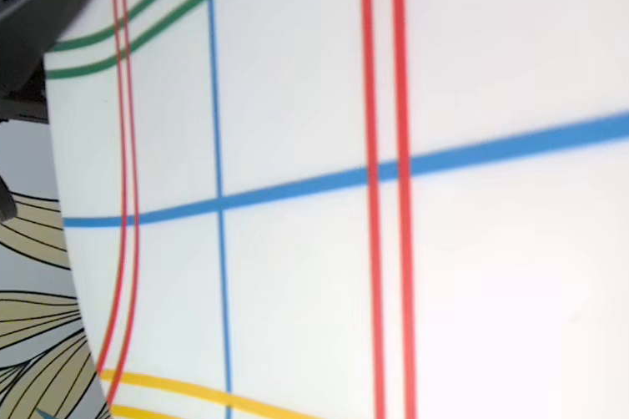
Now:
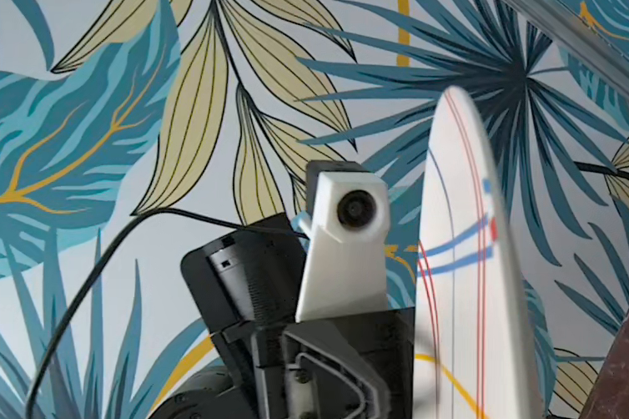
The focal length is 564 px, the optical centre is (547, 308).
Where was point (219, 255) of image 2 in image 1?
moved
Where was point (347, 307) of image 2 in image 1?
moved
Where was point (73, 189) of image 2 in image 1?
out of view
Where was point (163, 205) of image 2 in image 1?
out of view
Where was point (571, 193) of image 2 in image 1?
out of view
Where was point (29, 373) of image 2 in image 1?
out of view
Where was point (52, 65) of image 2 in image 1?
out of view
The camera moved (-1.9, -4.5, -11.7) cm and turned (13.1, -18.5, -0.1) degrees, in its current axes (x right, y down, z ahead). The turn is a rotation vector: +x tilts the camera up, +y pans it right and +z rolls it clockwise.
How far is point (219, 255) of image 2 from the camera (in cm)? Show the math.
Match in image 1: it moved, so can't triangulate
Depth by eye ≈ 34.8 cm
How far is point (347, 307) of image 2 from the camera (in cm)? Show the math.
Match in image 1: it moved, so can't triangulate
Depth by eye ≈ 32.3 cm
